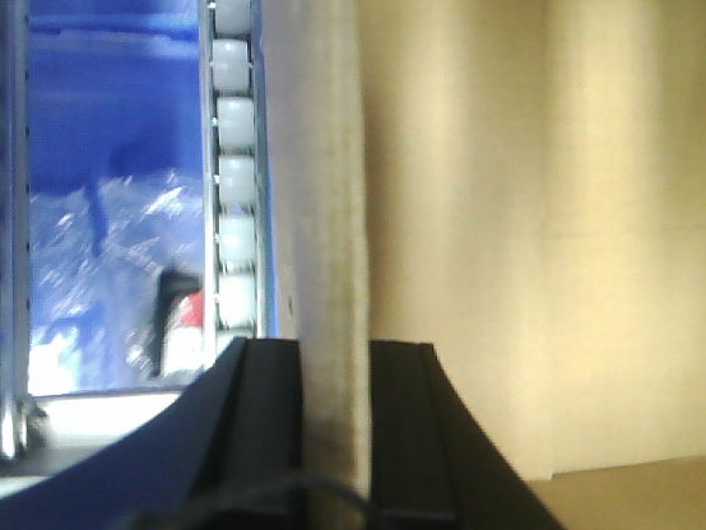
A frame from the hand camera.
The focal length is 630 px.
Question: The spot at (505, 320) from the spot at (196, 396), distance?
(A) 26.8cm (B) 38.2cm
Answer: (A)

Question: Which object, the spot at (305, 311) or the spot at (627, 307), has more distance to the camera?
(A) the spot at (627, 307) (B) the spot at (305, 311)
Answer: (A)

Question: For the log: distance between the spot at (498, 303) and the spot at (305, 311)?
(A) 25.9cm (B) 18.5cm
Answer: (A)

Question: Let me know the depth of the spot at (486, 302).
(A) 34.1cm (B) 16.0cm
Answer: (A)

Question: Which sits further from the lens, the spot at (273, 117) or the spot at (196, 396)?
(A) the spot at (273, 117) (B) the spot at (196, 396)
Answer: (A)

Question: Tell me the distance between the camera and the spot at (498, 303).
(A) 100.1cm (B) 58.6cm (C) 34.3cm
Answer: (C)

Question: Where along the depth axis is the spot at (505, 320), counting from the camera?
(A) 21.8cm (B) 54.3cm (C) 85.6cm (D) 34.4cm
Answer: (D)

